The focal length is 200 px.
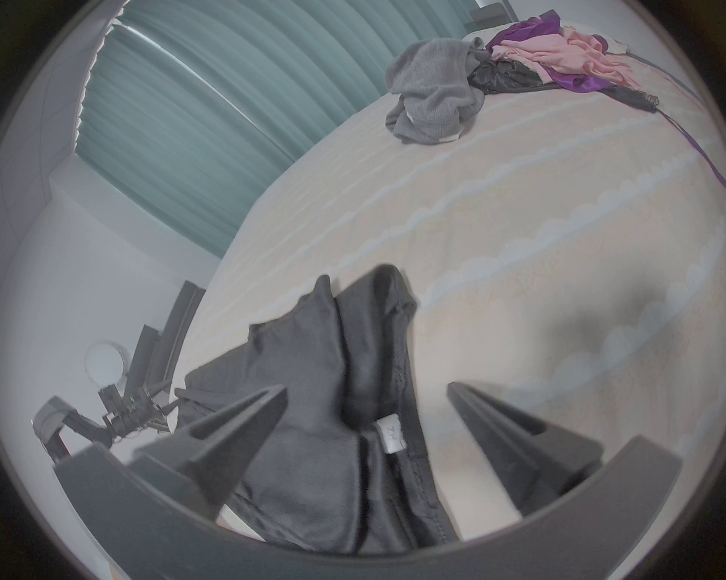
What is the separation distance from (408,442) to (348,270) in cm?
14.9

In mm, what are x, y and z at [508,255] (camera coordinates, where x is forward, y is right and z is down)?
(104, 91, -21)

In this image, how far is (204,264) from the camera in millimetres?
2040

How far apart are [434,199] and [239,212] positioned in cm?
216.8

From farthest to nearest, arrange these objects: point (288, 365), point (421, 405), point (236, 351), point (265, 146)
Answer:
1. point (265, 146)
2. point (236, 351)
3. point (288, 365)
4. point (421, 405)

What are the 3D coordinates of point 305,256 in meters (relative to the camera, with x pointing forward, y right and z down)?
(0.265, -0.082, -0.047)

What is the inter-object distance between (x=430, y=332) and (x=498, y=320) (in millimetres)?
40

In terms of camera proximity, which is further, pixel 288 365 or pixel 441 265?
pixel 288 365

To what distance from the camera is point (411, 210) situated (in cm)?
17.7

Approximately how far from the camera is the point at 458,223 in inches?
5.43

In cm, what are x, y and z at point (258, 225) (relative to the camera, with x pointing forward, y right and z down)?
(65.1, -39.0, -23.5)

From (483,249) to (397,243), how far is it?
2.87 inches

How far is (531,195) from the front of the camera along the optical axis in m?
0.108

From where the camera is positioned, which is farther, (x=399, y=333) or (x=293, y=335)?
(x=293, y=335)

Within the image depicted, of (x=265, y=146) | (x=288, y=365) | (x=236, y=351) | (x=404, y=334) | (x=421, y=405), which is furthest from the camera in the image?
(x=265, y=146)

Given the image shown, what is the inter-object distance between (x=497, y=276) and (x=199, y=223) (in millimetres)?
2727

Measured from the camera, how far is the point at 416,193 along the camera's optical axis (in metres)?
0.184

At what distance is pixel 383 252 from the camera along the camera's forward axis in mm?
173

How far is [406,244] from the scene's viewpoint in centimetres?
16.1

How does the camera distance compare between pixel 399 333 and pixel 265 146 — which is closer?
pixel 399 333

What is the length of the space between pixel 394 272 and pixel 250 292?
32.2cm

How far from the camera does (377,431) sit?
96mm

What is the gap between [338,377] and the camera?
0.129 meters
